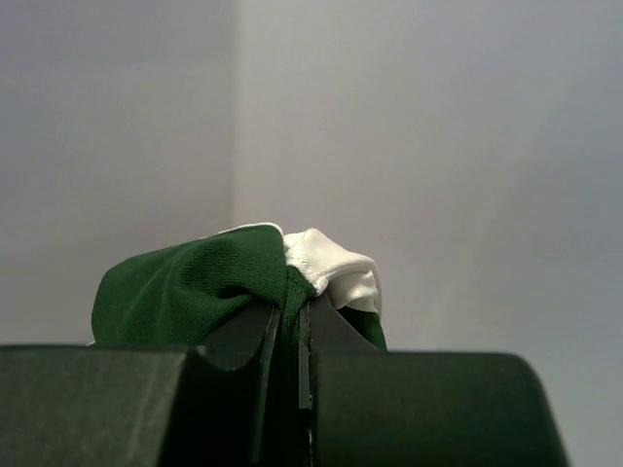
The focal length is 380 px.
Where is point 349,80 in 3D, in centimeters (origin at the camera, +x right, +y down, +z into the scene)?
(2.7, -11.4, 27.1)

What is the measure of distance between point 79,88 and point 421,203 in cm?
24.9

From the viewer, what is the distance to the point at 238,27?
31.6cm

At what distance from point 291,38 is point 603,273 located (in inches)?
10.30

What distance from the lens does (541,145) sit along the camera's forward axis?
20.2 centimetres

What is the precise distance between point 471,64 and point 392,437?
0.232 metres

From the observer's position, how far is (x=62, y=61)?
0.809ft

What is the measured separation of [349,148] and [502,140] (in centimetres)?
11.0

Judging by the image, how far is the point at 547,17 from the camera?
0.185 m

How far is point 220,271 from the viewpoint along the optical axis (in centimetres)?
10.3

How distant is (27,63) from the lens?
0.771 ft

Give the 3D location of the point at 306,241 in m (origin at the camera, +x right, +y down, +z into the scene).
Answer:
(-0.002, 0.001, 0.132)

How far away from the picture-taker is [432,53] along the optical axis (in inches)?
8.88

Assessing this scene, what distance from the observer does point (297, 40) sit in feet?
0.953

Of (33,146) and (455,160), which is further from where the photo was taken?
(33,146)

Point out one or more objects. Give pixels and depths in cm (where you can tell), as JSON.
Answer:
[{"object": "dark green t-shirt", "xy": [186, 282], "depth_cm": 10.3}, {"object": "white shirt", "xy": [336, 264]}]

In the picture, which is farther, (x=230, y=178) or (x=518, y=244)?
(x=230, y=178)

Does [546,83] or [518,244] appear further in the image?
[518,244]
